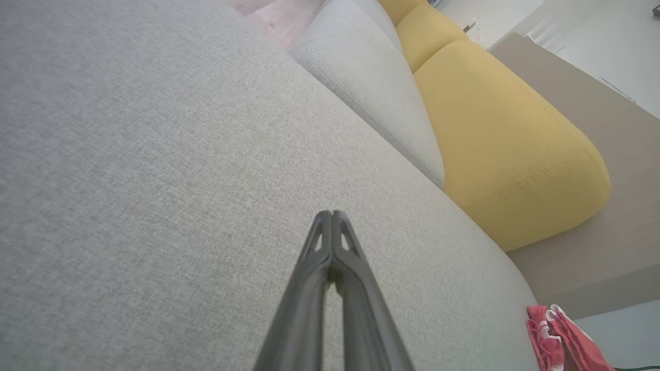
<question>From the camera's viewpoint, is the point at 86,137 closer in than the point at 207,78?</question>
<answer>Yes.</answer>
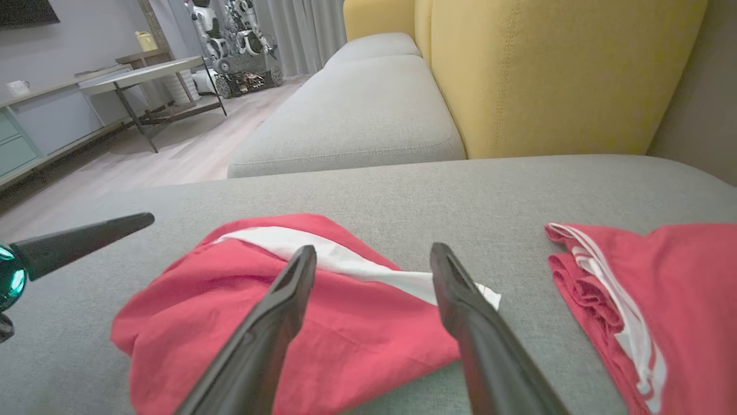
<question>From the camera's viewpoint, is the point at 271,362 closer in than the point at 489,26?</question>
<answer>Yes.</answer>
